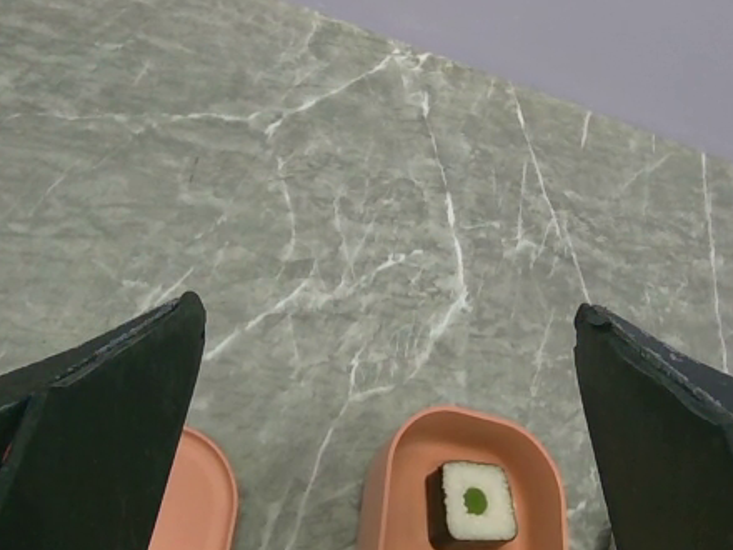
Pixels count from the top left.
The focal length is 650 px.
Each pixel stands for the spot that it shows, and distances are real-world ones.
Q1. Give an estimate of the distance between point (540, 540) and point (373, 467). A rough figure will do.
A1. Roughly 10cm.

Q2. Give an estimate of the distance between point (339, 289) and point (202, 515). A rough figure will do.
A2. Roughly 16cm.

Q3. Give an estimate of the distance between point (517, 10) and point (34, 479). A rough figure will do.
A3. Roughly 56cm.

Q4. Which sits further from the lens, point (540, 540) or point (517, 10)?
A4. Point (517, 10).

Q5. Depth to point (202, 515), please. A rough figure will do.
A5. Roughly 32cm.

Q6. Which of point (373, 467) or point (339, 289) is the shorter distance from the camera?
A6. Point (373, 467).

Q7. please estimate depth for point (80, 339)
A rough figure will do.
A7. Roughly 35cm.

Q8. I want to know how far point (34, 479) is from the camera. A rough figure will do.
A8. Roughly 9cm.

